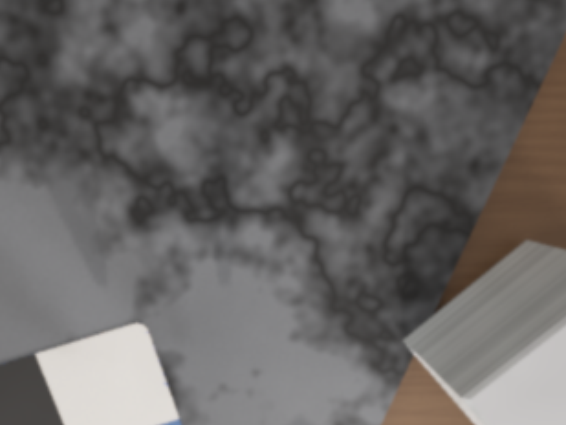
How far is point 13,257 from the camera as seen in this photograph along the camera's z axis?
0.506 ft

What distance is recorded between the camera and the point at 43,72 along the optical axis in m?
0.152

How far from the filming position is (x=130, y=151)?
15.6 cm

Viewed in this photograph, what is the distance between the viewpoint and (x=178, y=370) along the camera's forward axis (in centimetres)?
16.2

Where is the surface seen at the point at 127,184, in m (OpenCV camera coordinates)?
(-0.042, -0.007, 0.156)

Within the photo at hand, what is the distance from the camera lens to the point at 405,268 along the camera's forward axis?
16.7cm

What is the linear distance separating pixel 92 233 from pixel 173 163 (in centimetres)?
2.9

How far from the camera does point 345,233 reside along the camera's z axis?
0.164 metres

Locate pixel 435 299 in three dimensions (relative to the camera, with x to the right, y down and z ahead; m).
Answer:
(0.043, 0.025, 0.168)

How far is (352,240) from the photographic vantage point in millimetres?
164

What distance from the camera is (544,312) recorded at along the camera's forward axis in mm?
133

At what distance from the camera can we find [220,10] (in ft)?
0.510

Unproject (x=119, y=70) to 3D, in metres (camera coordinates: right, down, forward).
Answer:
(-0.043, -0.036, 0.154)
